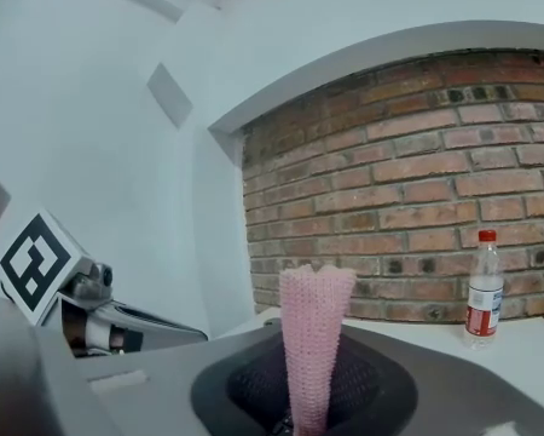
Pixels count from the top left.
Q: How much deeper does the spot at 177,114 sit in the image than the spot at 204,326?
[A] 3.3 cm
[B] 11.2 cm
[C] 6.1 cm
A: B
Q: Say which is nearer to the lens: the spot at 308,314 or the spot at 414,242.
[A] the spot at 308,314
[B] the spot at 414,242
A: A
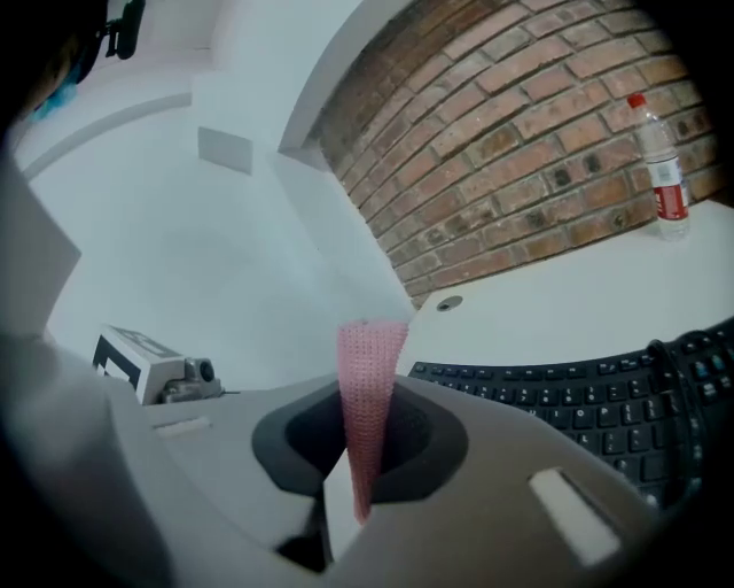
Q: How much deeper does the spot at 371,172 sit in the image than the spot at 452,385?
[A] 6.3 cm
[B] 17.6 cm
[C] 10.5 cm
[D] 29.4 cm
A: D
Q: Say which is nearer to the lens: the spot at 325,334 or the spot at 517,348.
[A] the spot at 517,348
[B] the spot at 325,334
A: A
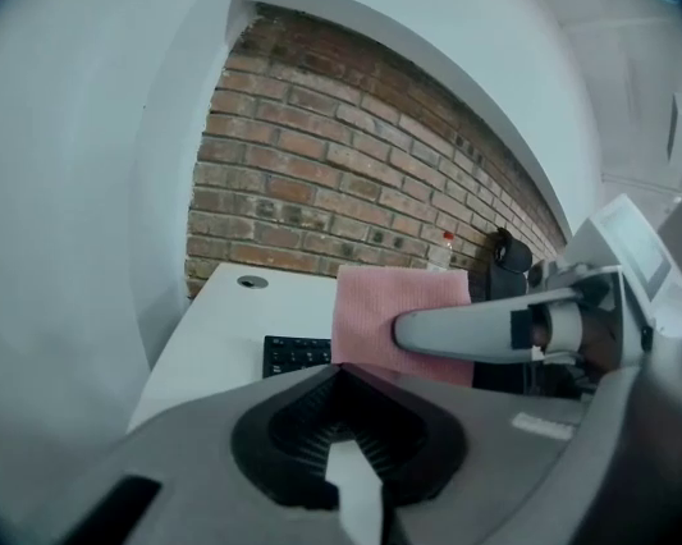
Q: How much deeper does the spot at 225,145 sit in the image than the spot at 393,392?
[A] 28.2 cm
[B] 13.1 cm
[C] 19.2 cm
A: A
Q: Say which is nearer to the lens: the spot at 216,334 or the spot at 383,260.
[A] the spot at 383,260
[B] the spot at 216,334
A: B
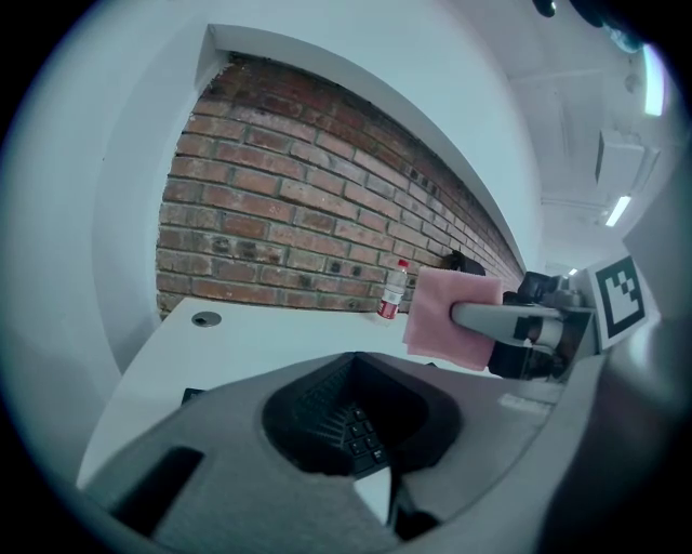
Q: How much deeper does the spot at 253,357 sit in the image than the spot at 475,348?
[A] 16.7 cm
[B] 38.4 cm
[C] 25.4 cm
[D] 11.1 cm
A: D
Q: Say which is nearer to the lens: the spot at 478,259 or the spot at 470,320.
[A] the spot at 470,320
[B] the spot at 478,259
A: A
